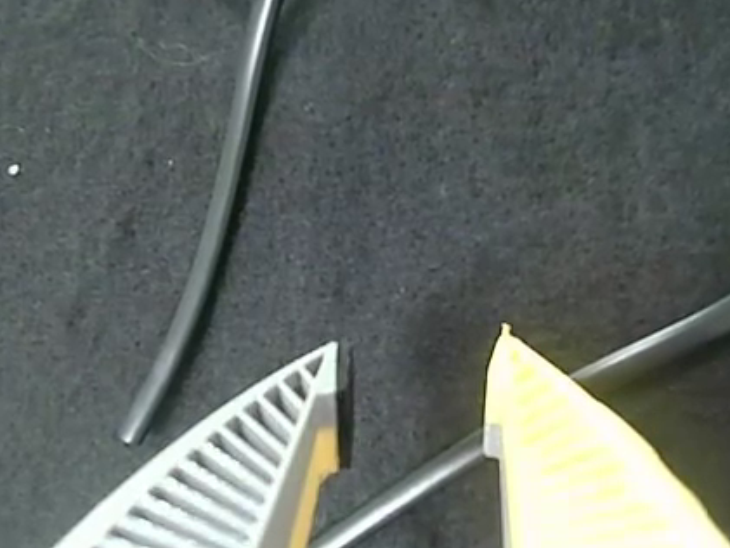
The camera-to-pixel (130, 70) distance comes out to 15.4 centimeters.
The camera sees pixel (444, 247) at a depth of 13.4 centimeters.
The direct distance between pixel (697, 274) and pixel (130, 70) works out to 11.0 centimeters.
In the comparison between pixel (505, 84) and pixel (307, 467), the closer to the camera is pixel (307, 467).
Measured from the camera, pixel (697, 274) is 12.1 centimeters away.
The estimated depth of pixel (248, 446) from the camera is 10.4 centimeters.
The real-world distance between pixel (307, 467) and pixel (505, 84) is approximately 6.9 centimeters.
